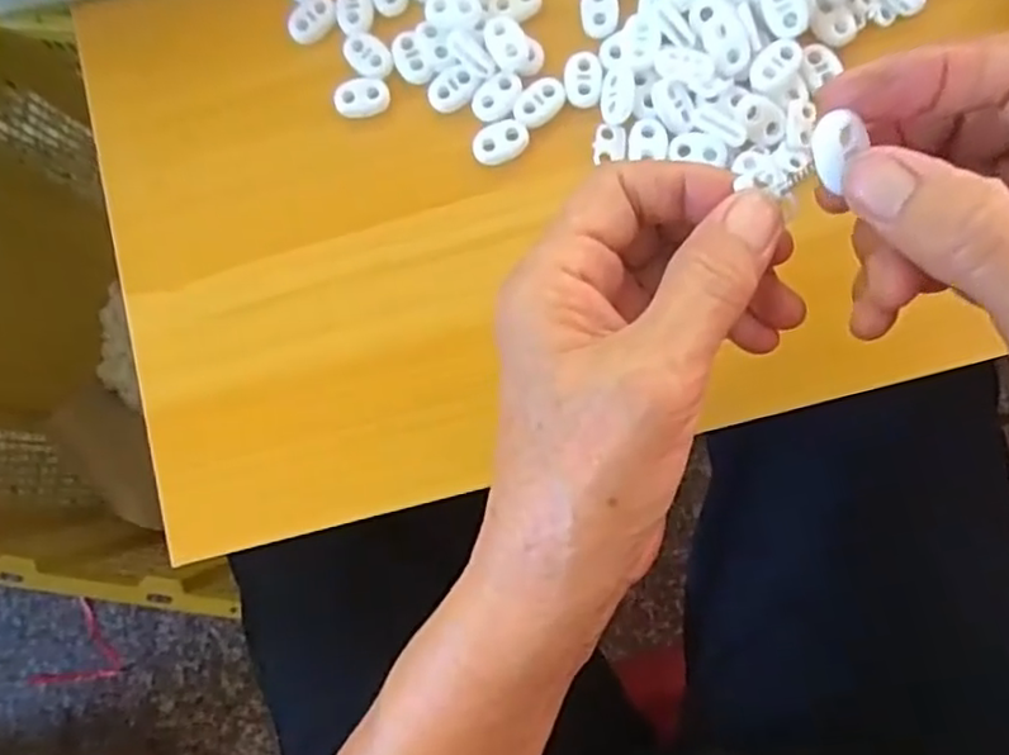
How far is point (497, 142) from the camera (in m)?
0.308
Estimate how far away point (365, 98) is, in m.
0.314
